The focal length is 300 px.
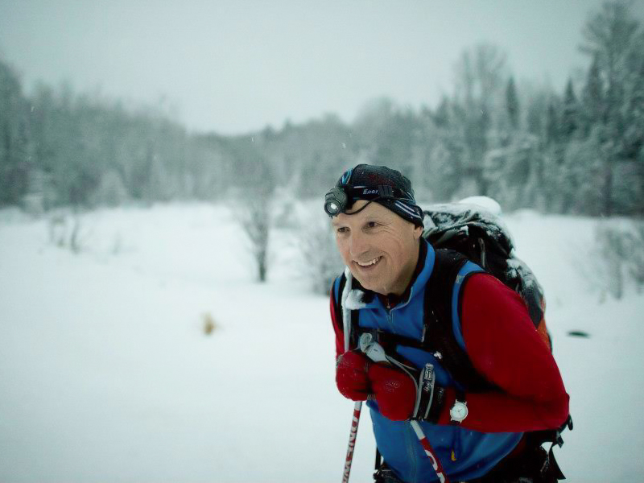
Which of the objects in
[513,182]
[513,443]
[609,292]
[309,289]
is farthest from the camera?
[513,182]

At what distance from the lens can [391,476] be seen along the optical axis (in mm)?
1513

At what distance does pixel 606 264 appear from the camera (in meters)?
8.73

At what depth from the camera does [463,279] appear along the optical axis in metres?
1.15

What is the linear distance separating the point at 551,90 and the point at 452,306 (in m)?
37.6

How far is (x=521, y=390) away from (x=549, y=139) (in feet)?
101

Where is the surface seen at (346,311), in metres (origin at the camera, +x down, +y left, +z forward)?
(0.36, -0.12, 1.51)

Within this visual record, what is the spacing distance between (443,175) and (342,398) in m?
26.0

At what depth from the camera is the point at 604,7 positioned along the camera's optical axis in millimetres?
11719

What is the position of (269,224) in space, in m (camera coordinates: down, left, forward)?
(-0.88, 2.67, 15.09)

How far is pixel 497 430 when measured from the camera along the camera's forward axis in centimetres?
109

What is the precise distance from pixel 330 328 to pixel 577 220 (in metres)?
19.4

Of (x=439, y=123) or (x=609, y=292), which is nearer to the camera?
(x=609, y=292)

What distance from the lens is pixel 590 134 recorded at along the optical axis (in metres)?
19.7

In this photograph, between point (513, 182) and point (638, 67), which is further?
point (513, 182)

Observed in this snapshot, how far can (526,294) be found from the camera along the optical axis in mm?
1328

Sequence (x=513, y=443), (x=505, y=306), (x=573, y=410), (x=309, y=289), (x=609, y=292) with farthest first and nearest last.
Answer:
(x=309, y=289), (x=609, y=292), (x=573, y=410), (x=513, y=443), (x=505, y=306)

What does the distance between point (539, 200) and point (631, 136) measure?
23.9ft

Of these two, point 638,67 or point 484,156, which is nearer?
point 638,67

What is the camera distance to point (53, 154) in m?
27.3

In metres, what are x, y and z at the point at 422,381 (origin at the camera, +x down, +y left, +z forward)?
(0.56, -0.40, 1.20)

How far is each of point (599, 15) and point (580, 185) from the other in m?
10.8

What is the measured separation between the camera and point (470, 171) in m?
26.8
